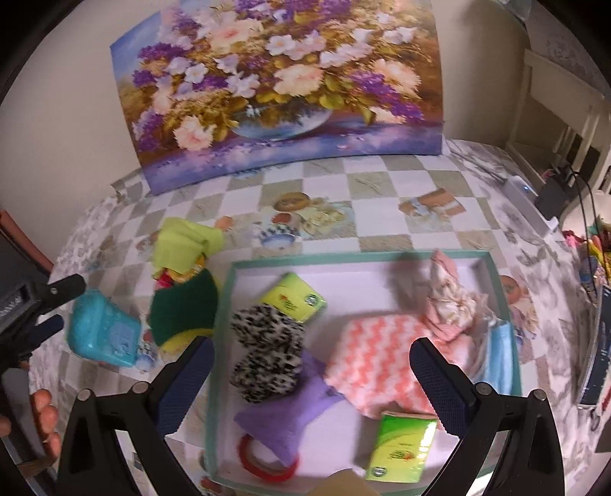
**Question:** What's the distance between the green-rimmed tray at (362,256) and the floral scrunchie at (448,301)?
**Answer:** 10 centimeters

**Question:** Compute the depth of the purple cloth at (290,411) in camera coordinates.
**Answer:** 16 centimeters

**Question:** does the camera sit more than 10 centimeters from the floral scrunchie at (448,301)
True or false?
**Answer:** True

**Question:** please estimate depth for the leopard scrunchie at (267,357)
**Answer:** 18 centimeters

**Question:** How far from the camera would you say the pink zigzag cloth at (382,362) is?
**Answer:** 18 centimeters

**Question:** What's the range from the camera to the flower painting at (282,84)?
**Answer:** 28 centimeters

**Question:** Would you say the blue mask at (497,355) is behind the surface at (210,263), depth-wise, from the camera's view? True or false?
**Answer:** False

